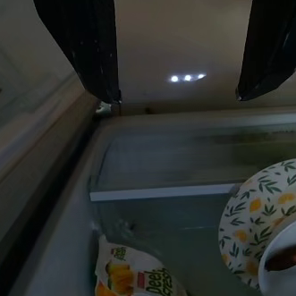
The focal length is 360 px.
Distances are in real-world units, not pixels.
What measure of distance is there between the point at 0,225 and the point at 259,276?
0.684 ft

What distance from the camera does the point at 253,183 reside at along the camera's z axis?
30.2 centimetres

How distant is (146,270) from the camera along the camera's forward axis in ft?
0.97

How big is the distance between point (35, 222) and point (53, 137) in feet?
0.27

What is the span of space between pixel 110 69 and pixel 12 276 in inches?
5.22

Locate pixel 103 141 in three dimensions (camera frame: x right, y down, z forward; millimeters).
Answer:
(-52, -7, 414)

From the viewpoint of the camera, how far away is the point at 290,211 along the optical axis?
0.32 meters

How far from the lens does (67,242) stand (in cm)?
23.6

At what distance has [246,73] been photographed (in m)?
0.10

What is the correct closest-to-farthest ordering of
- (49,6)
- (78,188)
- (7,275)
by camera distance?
1. (49,6)
2. (7,275)
3. (78,188)

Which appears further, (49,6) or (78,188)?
(78,188)

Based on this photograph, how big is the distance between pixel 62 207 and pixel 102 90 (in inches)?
6.45

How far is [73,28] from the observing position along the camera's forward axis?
0.244 ft

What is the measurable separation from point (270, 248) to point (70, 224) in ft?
0.58

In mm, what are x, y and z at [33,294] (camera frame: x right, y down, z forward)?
(-58, 74, 180)

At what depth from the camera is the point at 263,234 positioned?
321mm

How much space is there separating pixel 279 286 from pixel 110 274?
0.494 ft

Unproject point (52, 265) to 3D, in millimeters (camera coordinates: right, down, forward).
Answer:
(-56, 68, 208)

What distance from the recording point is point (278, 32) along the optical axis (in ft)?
0.25

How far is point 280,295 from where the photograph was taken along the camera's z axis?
30.9 cm

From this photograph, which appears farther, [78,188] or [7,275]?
[78,188]

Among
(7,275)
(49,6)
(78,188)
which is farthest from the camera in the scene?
(78,188)
